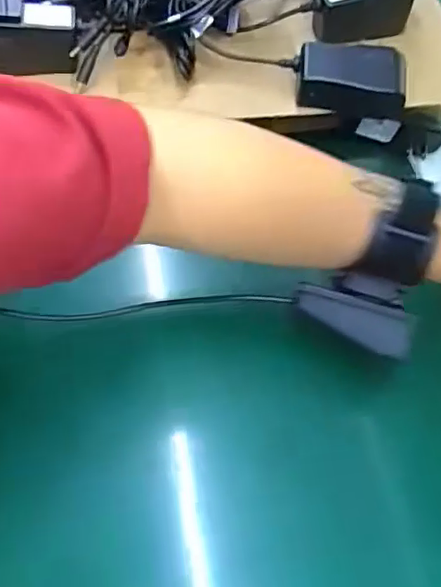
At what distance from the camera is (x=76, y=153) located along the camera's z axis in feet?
0.738

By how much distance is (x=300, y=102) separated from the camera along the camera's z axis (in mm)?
387

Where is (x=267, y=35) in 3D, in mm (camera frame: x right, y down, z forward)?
(35, -196, 424)

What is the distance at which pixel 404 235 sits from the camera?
0.286m

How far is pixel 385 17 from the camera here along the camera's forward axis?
41.0cm

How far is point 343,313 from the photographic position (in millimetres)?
318

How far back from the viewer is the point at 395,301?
1.036 feet

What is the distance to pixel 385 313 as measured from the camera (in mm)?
312

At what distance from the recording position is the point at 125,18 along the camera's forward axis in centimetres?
37.2

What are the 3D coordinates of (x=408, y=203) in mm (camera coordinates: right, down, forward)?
(96, -47, 292)

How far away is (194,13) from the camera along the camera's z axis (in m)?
0.386
